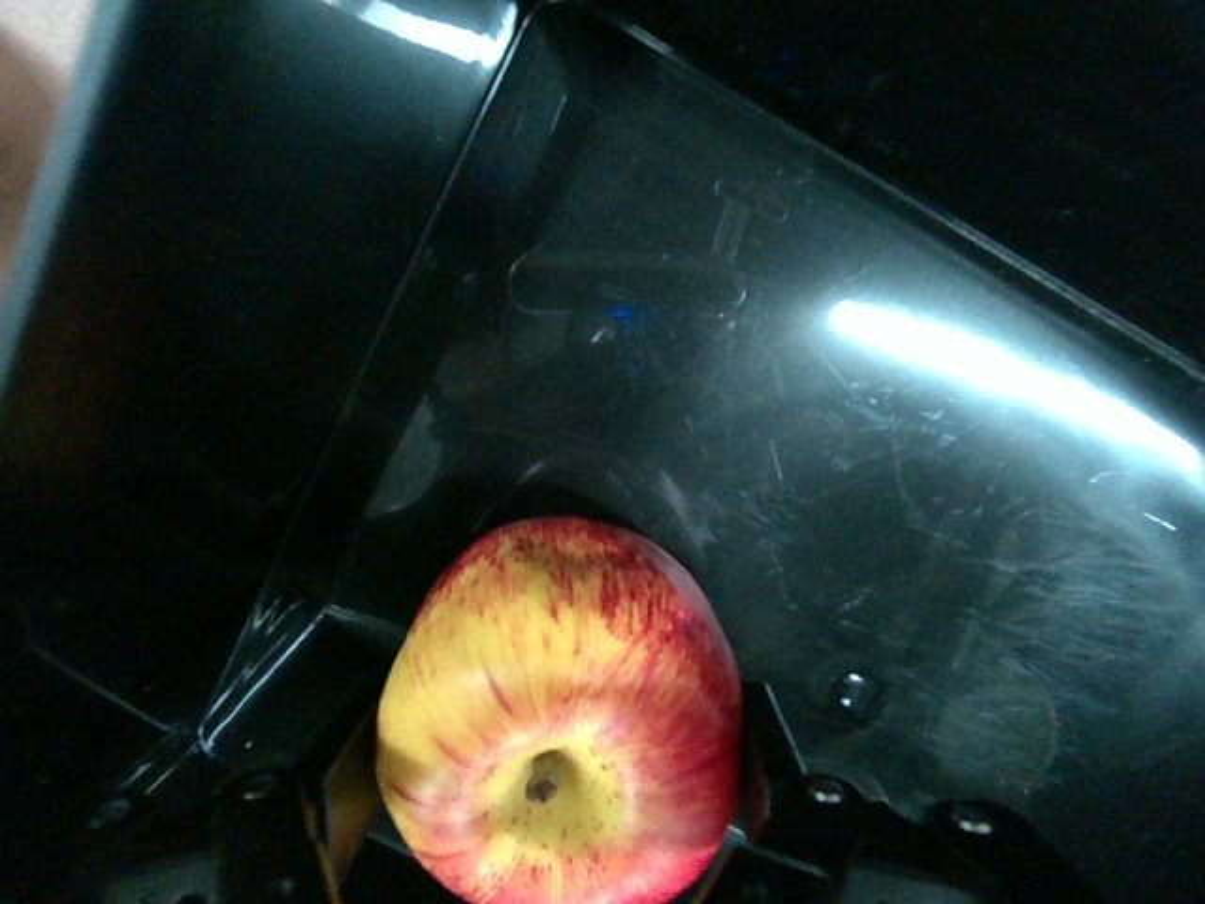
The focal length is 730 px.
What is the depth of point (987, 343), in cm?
16.9
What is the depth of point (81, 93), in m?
0.069
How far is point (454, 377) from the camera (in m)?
0.177
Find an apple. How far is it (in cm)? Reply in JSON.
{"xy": [558, 716], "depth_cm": 12.3}
